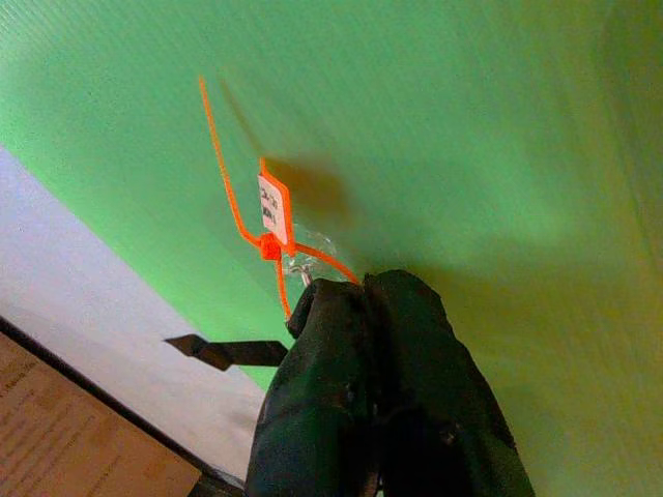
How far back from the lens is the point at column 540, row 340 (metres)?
Roughly 0.095 metres
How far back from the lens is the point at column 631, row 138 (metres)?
Roughly 0.060 metres
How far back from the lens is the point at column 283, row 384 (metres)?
Roughly 0.065 metres
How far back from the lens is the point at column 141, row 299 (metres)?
Roughly 0.202 metres
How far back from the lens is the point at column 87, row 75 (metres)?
Roughly 0.102 metres
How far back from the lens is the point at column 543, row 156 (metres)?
Roughly 0.066 metres
